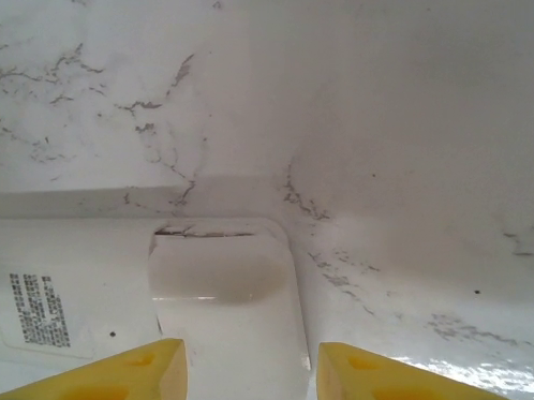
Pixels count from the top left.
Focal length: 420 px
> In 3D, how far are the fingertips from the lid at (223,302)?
approximately 2.5 cm
